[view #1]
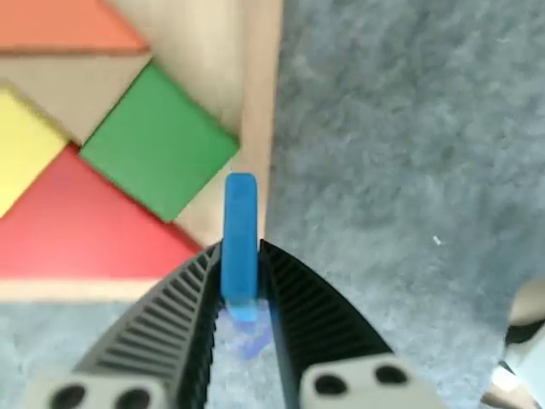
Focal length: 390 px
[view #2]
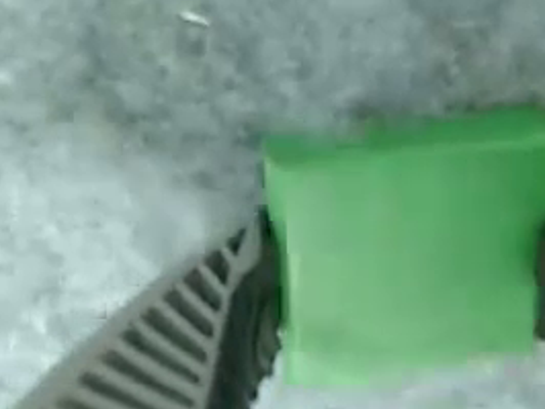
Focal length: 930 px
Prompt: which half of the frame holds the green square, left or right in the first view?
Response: Left.

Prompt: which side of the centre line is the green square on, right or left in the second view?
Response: Right.

